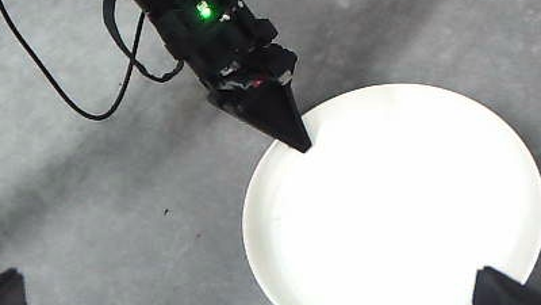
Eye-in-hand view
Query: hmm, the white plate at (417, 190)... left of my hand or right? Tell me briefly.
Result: Right, no doubt.
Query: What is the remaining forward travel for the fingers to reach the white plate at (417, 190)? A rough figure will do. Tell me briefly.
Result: Still 12 in.
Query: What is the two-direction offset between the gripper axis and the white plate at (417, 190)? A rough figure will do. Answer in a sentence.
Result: The gripper should go 5 in right and 5 in down.
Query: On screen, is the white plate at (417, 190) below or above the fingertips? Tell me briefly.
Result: The white plate at (417, 190) appears above the fingertips in the photo.
